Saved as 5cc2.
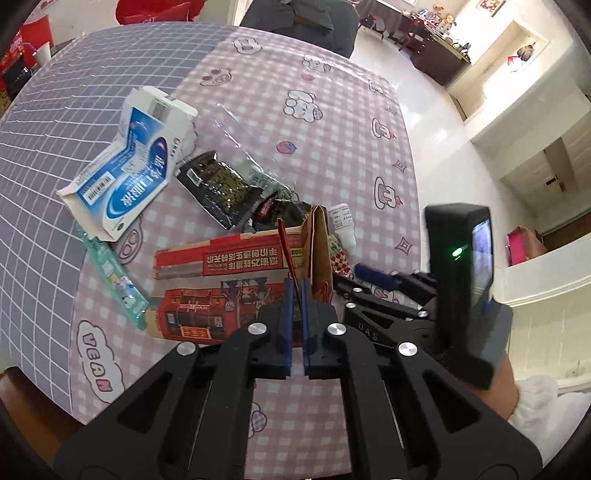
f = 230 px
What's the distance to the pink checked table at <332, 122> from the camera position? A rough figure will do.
Approx. 340 mm

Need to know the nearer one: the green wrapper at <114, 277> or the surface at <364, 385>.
The surface at <364, 385>

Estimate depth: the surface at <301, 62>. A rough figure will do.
Approx. 388 mm

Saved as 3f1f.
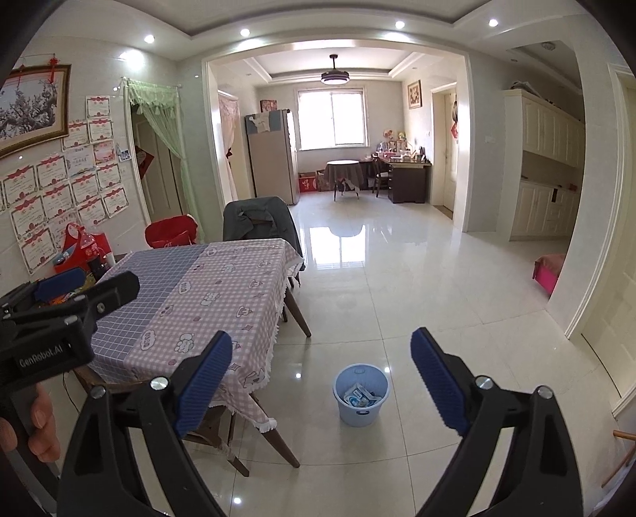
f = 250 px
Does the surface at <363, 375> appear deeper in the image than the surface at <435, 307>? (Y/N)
N

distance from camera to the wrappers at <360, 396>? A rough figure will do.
Approx. 1060 mm

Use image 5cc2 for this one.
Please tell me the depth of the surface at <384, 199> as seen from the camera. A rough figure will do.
Approx. 314 mm

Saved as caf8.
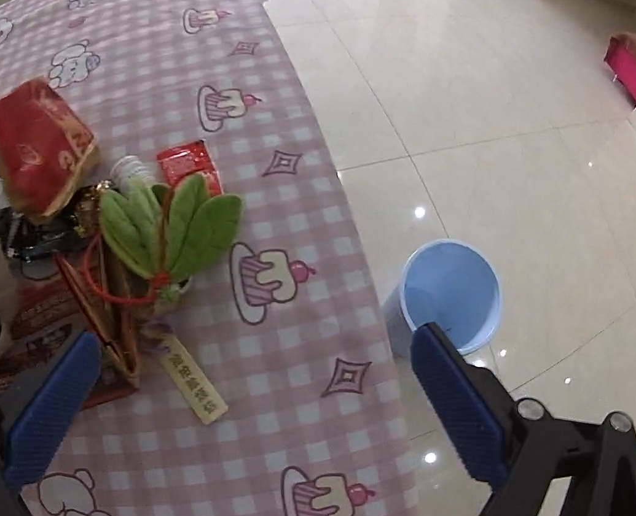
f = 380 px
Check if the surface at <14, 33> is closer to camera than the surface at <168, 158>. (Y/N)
N

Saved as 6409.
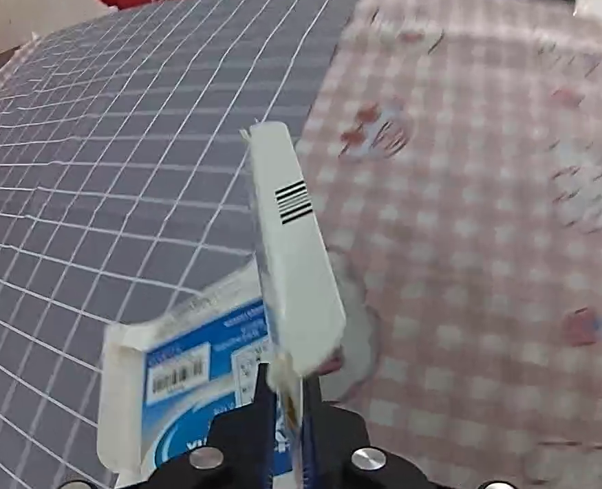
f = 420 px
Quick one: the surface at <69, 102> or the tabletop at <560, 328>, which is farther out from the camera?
The surface at <69, 102>

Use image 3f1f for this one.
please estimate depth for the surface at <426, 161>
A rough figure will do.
Approx. 3879 mm

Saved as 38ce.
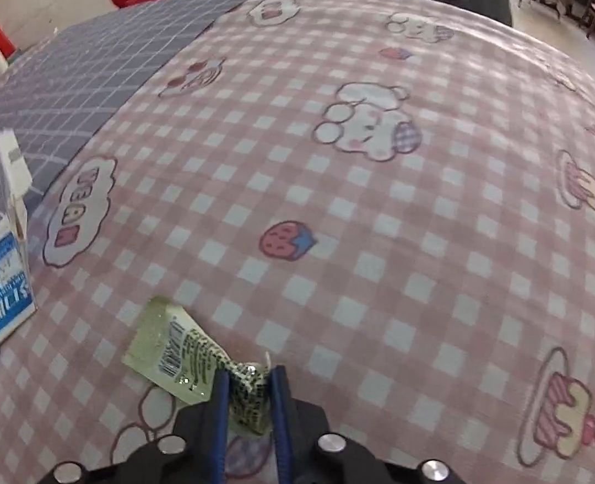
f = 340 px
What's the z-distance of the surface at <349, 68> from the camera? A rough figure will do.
Approx. 239 mm

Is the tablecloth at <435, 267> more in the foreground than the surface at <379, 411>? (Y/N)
N

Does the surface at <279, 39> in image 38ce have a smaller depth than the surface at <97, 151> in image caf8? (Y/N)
N

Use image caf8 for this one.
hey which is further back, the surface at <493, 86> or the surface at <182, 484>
The surface at <493, 86>

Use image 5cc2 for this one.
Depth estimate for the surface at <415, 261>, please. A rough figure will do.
Approx. 294 mm

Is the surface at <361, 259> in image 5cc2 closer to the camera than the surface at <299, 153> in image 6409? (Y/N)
Y

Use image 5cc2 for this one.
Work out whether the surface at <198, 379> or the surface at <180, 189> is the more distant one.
The surface at <180, 189>

